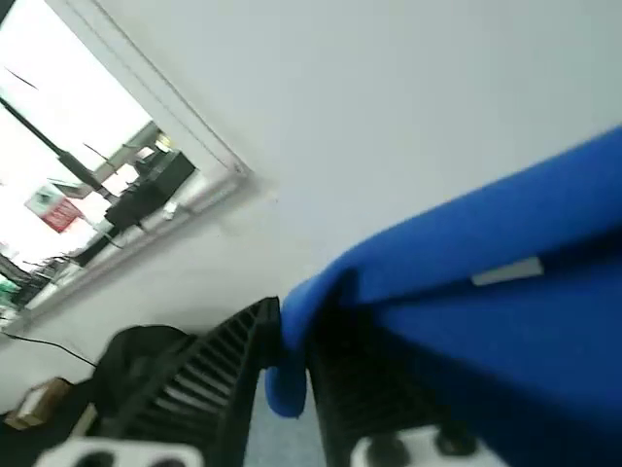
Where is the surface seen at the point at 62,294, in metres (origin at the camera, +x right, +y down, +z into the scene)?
(-0.486, 0.118, 0.867)

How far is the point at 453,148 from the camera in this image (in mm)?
550

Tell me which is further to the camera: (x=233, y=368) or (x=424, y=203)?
(x=424, y=203)

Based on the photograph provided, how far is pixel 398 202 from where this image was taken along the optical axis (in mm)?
616

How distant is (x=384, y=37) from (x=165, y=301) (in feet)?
2.00

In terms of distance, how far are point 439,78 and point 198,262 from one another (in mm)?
482

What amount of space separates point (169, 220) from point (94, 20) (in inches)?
11.50

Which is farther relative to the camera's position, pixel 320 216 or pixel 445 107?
pixel 320 216

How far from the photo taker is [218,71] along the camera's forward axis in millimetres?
538

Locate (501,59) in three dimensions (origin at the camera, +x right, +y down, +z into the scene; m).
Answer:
(0.207, -0.188, 0.474)

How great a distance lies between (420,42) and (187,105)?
29.8 cm

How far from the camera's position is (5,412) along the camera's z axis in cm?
121.1

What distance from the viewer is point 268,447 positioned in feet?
1.90

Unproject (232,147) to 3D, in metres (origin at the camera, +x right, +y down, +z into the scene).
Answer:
(-0.105, -0.119, 0.602)

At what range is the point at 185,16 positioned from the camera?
0.50 metres

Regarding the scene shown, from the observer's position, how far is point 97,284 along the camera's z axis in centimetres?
84.0

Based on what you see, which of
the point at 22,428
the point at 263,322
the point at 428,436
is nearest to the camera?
the point at 428,436

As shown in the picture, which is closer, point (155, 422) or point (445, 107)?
point (155, 422)

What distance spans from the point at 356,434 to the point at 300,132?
51.8 cm

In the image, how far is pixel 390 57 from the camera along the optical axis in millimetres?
493

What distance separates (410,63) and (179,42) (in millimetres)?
272

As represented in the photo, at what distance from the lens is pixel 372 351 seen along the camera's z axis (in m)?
0.11

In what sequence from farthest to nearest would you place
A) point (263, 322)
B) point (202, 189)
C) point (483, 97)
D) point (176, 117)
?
point (202, 189), point (176, 117), point (483, 97), point (263, 322)
